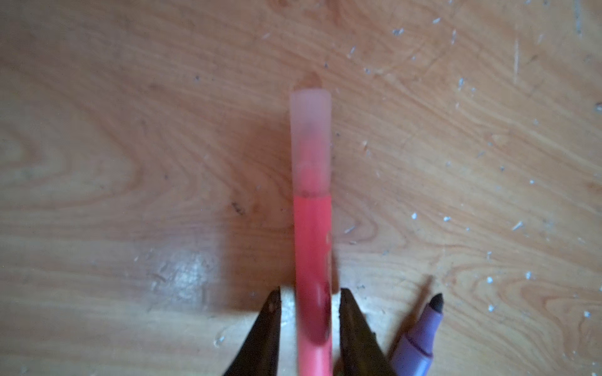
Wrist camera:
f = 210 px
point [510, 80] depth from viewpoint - 101 millimetres
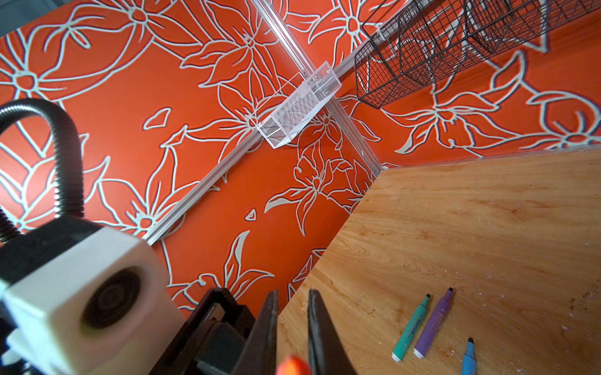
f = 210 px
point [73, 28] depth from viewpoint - 512 millimetres
